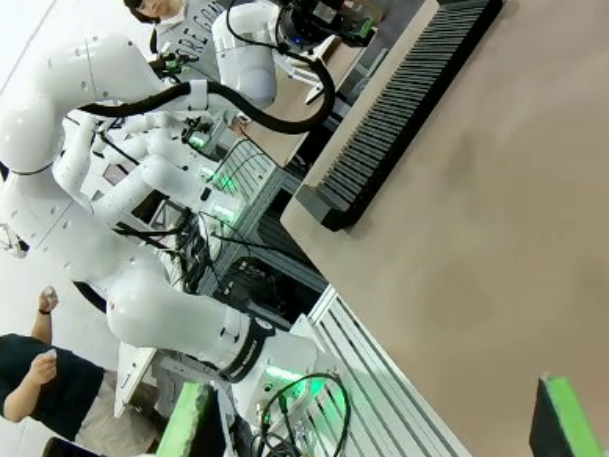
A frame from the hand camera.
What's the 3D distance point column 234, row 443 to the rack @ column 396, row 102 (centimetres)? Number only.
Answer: 73.3
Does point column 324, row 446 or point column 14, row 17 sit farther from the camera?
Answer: point column 14, row 17
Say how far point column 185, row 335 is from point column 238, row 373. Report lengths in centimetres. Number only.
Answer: 12.5
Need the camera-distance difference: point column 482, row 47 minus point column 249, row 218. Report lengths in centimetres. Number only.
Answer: -126.9
